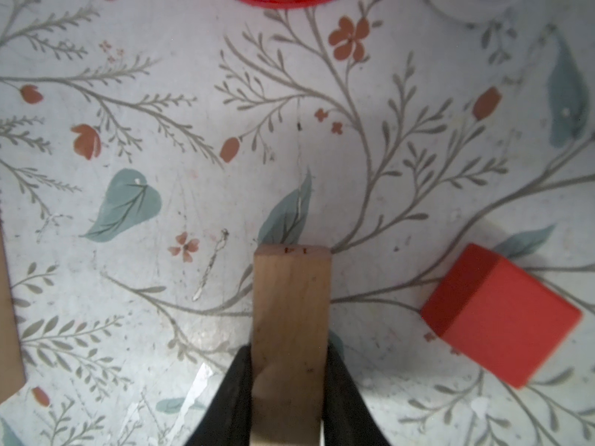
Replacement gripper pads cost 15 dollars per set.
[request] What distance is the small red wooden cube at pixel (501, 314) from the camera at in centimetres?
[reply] ~7.8 cm.
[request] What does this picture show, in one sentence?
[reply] A gripper's dark fingers are on either side of a wooden block on a floral-patterned surface, with a red block nearby.
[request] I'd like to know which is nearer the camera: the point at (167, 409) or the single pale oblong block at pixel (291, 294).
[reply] The single pale oblong block at pixel (291, 294).
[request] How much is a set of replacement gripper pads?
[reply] A set costs 15 dollars.
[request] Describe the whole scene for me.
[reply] A wrist camera looks down at a pale surface printed with leafy vines and small reddish flowers. An oblong wooden block sits at the bottom centre between two dark gripper fingers, with a red cube to its right. Part of another wooden piece shows at the left edge, and a red object and a whitish one are cut off at the top.
